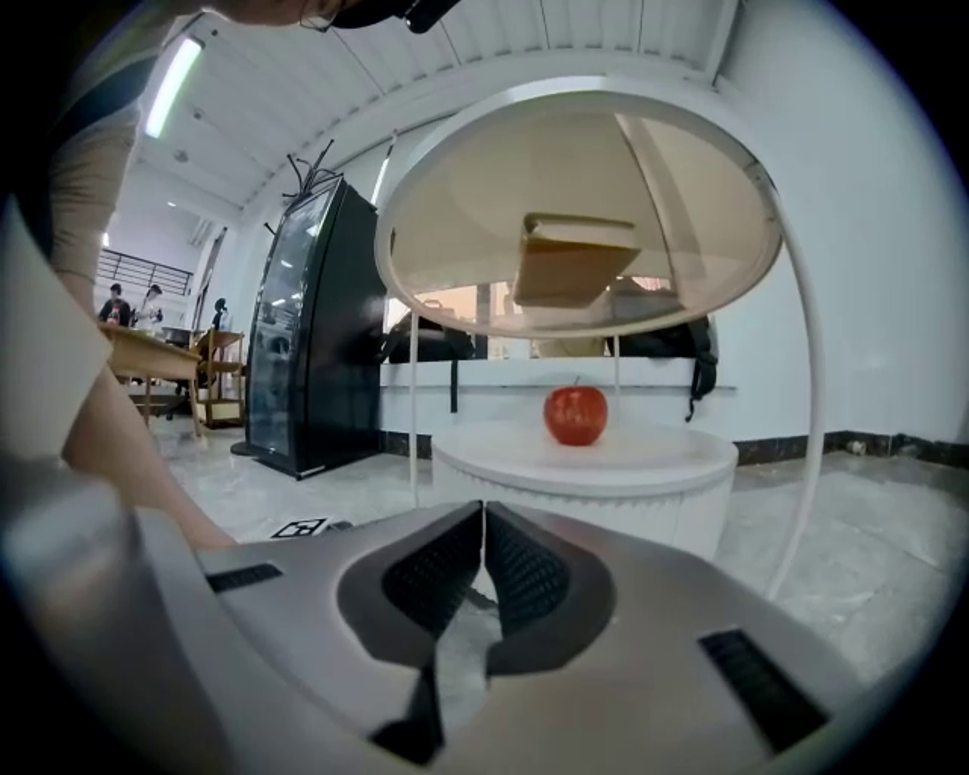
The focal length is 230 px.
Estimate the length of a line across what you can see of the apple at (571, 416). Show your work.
Actual size ≈ 7.6 cm
Endpoints: (544, 416), (607, 416)
Size in the image = 607 - 544 = 63 px
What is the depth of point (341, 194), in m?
0.63
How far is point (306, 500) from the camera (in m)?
0.46
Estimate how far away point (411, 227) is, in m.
0.22
